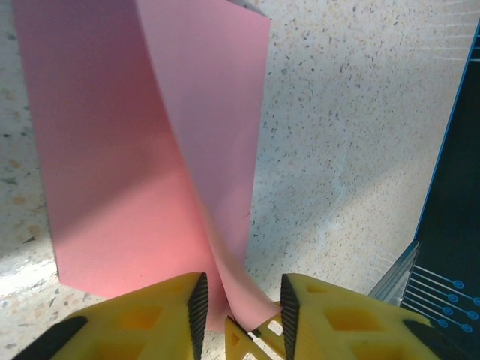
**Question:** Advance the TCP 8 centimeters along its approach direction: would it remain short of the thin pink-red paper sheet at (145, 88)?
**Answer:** No

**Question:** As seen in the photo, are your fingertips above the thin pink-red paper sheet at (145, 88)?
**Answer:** No

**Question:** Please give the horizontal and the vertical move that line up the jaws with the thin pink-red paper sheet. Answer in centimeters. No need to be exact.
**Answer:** Left 4 centimeters / up 5 centimeters

